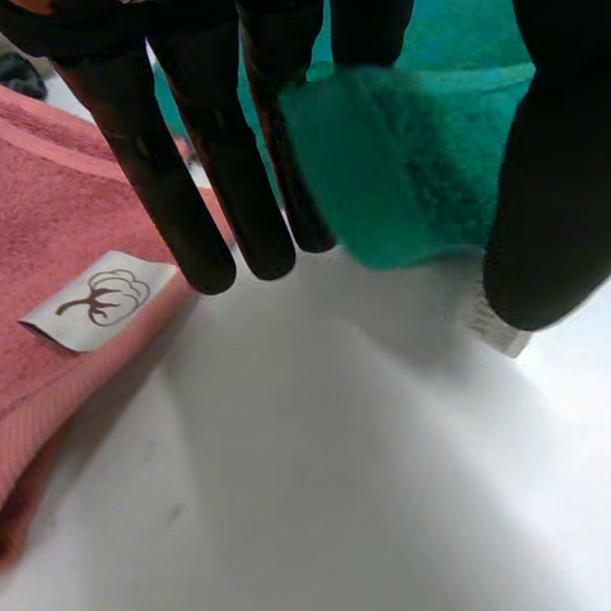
The white label at [92, 299] — how long is it?
A) 2.9cm B) 1.8cm C) 4.9cm D) 1.1cm
C)
